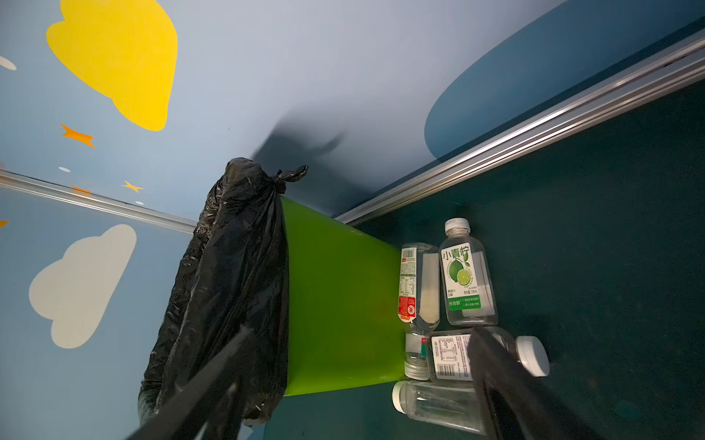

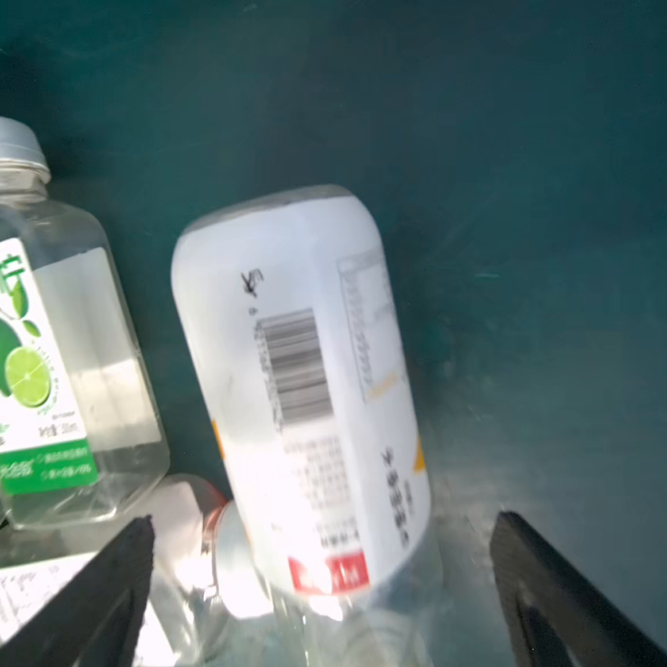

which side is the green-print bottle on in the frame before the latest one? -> right
